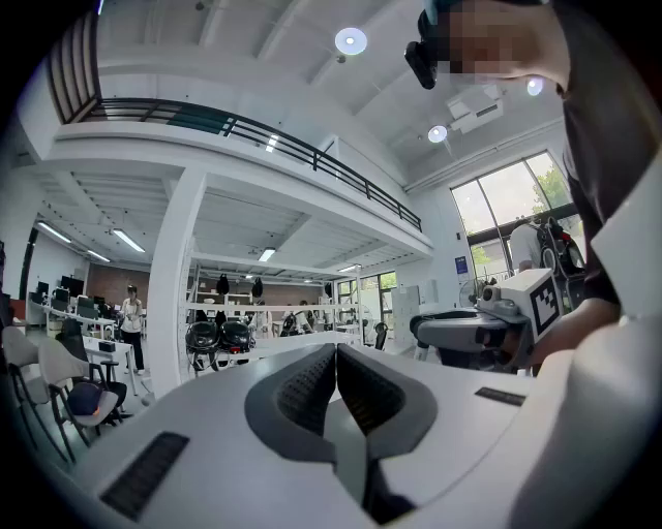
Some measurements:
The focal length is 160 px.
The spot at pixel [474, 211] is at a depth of 3.19 m.
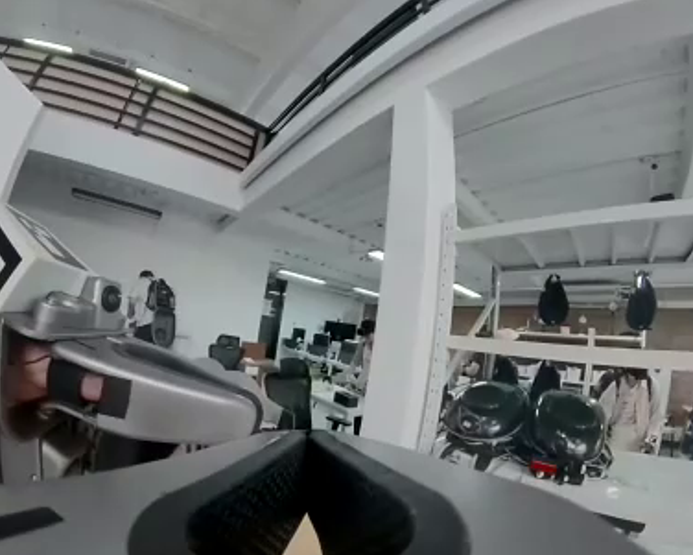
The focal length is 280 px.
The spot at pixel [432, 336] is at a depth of 1.08 m.
